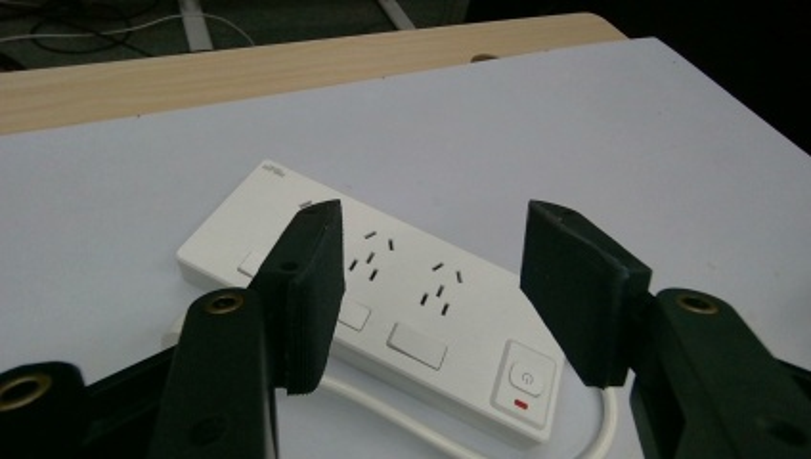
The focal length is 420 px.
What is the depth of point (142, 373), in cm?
6.8
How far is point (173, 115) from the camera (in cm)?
30.5
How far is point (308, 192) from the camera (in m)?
0.257
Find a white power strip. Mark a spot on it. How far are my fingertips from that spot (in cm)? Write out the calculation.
Where the fingertips would meet: pixel (442, 237), depth ≈ 11.2 cm
White power strip: pixel (440, 329), depth ≈ 22.1 cm
Forward = object depth − fingertip depth = 22.1 − 11.2 = 10.9 cm
Right of the fingertips ≈ 0.9 cm
Down from the fingertips ≈ 5.1 cm
Straight-line distance = √(forward² + right² + down²) = √(10.9² + 0.9² + 5.1²) = 12.1 cm
